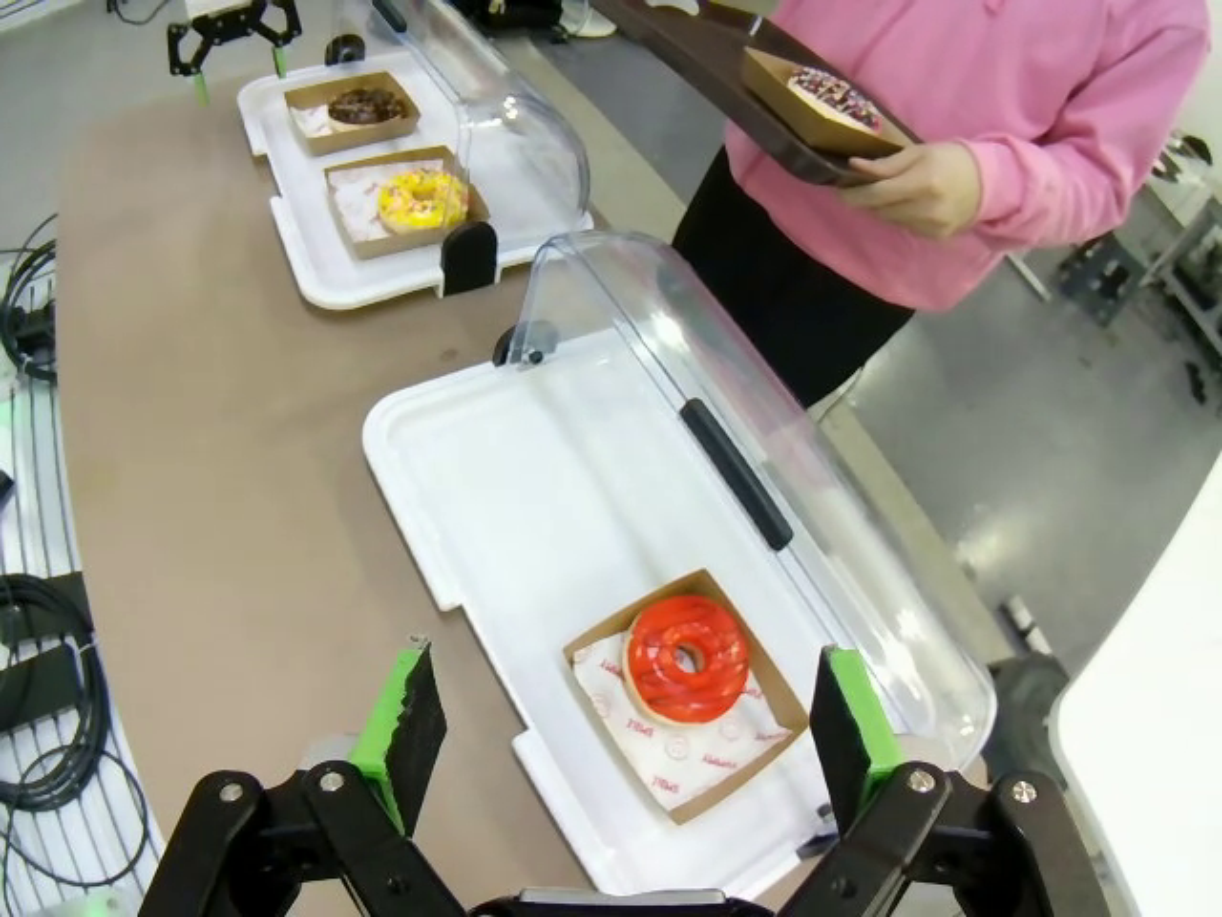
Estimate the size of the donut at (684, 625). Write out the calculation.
True span ≈ 8.9 cm
Edge pixels: (686, 597), (686, 723)
Apparent span = 723 - 597 = 126 px
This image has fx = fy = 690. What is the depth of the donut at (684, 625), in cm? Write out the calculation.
Distance = focal length · true span / apparent span = 690 · 8.9 / 126 = 48.7 cm
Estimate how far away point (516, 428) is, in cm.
56.2
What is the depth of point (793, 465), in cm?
37.9
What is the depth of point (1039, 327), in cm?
256.5
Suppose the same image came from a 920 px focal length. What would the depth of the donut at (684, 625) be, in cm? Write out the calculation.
Distance = focal length · true span / apparent span = 920 · 8.9 / 126 = 65.0 cm
